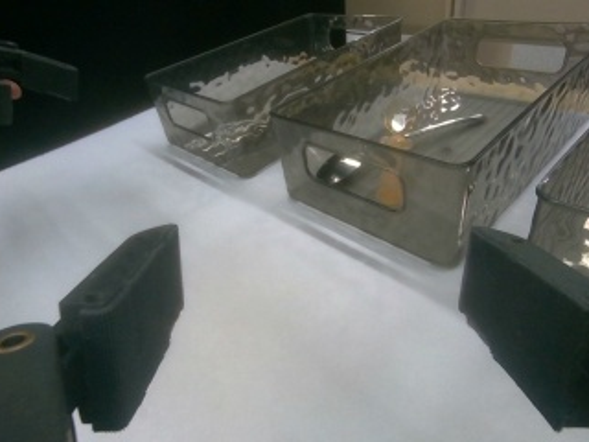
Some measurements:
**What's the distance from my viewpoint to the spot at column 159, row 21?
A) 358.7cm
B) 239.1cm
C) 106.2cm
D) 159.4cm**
C

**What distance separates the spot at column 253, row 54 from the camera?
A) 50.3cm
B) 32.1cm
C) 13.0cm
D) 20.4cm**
A

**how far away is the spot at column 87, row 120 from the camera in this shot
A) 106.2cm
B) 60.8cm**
A

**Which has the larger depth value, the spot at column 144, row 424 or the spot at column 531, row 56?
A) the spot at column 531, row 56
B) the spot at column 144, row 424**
A

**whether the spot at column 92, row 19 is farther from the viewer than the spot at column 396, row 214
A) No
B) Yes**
B

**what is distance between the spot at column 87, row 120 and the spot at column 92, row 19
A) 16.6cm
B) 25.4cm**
B

